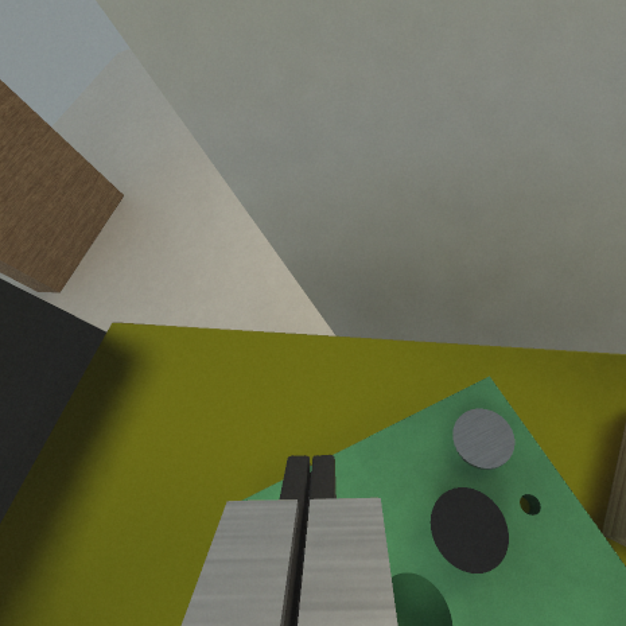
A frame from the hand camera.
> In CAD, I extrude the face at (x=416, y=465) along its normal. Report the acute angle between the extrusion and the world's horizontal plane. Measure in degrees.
90 degrees.
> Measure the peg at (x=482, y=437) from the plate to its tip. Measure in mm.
10 millimetres.
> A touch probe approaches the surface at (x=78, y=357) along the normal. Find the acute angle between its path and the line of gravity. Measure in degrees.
90 degrees.
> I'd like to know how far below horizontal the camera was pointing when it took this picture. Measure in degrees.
52 degrees.
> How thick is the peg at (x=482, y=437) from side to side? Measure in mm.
35 millimetres.
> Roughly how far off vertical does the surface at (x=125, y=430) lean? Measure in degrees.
90 degrees.
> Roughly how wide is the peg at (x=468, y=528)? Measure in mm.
39 millimetres.
